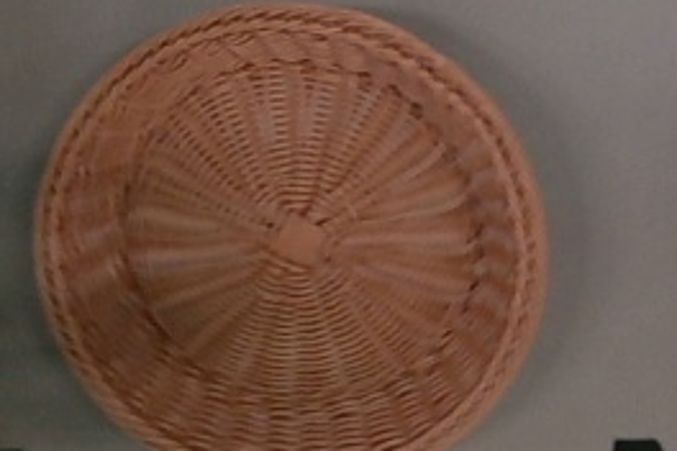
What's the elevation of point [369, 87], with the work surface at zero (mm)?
16 mm

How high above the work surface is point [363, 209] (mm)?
15 mm

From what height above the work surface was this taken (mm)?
602 mm

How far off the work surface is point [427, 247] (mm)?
17 mm

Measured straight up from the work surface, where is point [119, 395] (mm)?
50 mm

